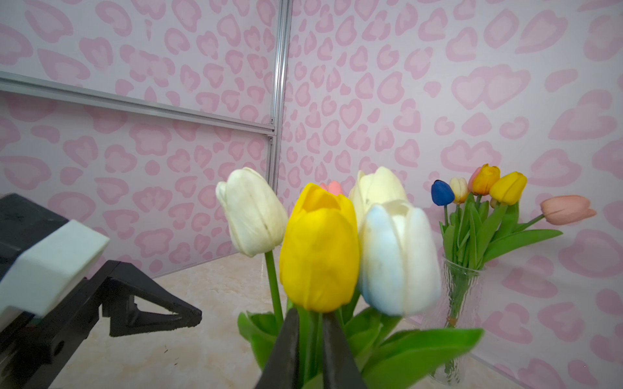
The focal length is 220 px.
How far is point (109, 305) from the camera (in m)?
0.182
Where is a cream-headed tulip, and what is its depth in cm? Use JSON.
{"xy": [377, 188], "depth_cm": 11.6}
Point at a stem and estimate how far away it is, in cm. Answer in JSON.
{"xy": [269, 262], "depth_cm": 12.3}
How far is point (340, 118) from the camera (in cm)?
64.8
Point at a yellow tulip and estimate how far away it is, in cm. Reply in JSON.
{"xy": [507, 189], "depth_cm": 30.4}
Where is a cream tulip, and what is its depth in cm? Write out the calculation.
Location: (256, 215)
Endpoints: (239, 169), (267, 251)
Span in the image = √((267 - 239)² + (251 - 169)²) = 87 px
True span ≈ 4.0 cm
Depth = focal length × true span / span in the image = 220 × 4.0 / 87 = 10.1 cm
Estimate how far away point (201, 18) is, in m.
0.583
